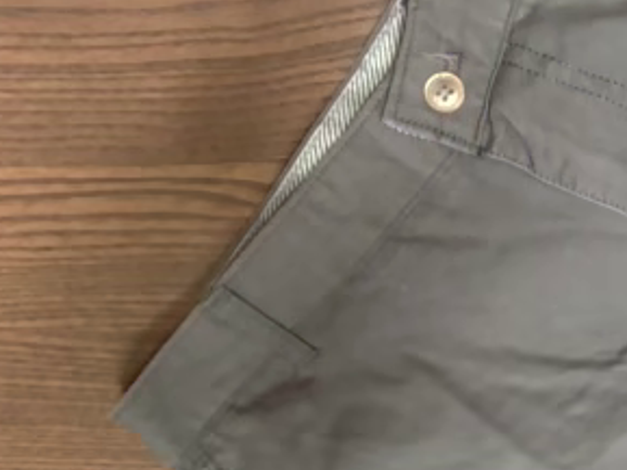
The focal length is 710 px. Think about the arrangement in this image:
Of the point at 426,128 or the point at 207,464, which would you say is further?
the point at 207,464

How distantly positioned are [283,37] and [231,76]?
0.026 meters

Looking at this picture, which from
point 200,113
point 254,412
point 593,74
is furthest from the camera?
point 254,412

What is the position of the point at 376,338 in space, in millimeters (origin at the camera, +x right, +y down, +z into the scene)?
(28, 45, 304)

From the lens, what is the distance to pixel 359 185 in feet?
0.949

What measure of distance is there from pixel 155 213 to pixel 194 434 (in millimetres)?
102

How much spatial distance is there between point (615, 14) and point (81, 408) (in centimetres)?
28.2

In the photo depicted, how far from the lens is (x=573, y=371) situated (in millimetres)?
296

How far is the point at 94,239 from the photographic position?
1.018 feet

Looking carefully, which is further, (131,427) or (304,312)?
(131,427)

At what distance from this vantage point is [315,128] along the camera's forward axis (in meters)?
0.286

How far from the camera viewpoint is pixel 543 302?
290 mm

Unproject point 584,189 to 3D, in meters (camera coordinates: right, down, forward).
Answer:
(0.111, -0.019, 0.277)

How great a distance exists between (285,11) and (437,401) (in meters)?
0.175

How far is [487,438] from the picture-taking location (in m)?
0.309

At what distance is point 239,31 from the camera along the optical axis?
28.2 cm

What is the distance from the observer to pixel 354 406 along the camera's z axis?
313mm

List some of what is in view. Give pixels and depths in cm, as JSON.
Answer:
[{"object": "waistband", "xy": [293, 291], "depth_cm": 30.4}]
